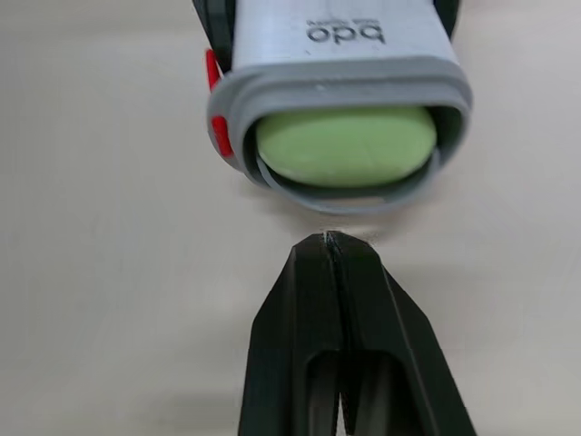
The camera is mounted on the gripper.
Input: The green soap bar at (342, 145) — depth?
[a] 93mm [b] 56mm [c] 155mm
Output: a
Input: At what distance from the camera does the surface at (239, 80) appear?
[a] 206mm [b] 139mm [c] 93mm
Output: c
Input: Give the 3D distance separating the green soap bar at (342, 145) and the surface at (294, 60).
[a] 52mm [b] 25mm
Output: b
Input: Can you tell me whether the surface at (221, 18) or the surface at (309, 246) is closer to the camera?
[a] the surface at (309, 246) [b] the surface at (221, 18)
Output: a
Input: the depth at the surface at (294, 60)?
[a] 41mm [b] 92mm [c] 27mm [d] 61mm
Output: b
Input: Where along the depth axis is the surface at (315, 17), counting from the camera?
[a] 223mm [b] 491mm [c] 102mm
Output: c
